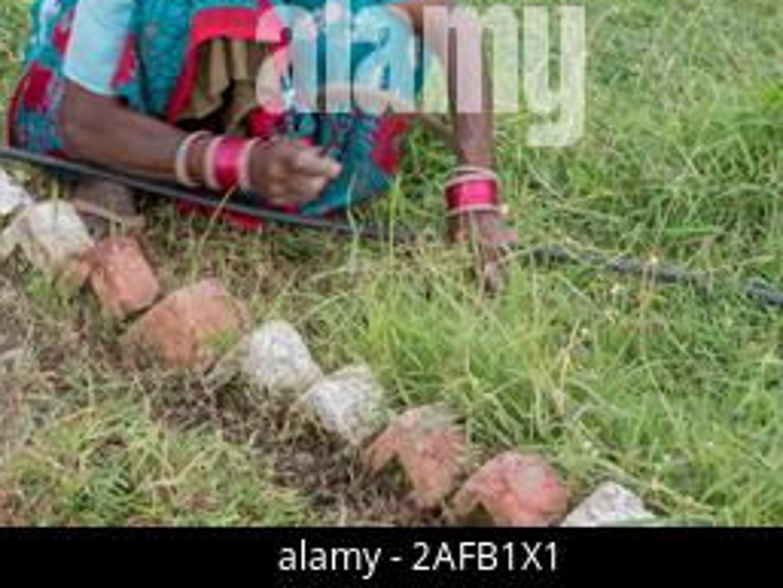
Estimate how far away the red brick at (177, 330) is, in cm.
330.9
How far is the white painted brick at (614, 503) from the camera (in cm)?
288.1
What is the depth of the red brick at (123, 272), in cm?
340.4
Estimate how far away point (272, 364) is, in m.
3.242
